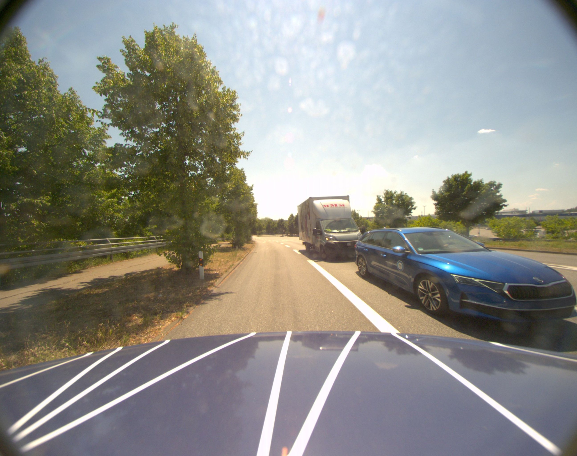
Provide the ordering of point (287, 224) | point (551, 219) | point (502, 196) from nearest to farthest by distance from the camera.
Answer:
point (502, 196), point (551, 219), point (287, 224)

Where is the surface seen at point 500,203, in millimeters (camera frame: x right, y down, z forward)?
(24963, -3141, 23962)

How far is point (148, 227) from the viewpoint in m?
14.4

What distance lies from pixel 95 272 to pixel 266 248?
1272 cm

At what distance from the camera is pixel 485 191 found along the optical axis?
2414 cm

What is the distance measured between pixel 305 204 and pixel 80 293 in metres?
10.0

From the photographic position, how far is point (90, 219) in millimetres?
8240

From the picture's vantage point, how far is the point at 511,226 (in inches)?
1361

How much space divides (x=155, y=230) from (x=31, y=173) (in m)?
9.70

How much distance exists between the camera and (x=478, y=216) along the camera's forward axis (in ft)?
86.3

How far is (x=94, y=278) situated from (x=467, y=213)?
119 ft

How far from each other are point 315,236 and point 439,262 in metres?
6.46

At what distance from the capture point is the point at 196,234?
6.52 metres

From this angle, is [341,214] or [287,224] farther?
[287,224]

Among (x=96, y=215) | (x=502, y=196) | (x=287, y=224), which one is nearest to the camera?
(x=96, y=215)

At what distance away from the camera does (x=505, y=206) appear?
23590mm

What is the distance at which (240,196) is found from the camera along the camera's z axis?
56.5 ft

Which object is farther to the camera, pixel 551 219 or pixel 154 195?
pixel 551 219

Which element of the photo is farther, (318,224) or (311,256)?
(311,256)

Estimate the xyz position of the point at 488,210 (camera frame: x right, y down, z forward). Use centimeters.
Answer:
(2384, -235, 2426)

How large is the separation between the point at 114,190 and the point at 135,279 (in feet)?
9.70

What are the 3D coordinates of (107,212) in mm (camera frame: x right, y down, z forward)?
(-8067, -801, 8986)

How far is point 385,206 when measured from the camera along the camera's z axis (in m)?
35.9
